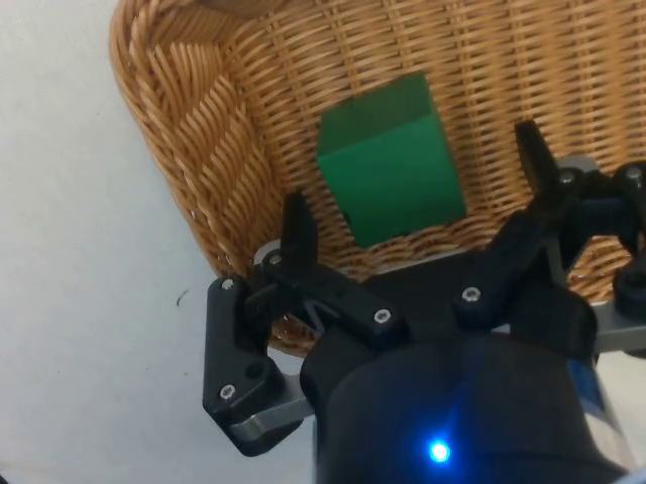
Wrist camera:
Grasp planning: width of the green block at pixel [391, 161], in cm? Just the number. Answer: 5.2
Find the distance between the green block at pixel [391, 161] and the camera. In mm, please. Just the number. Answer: 248
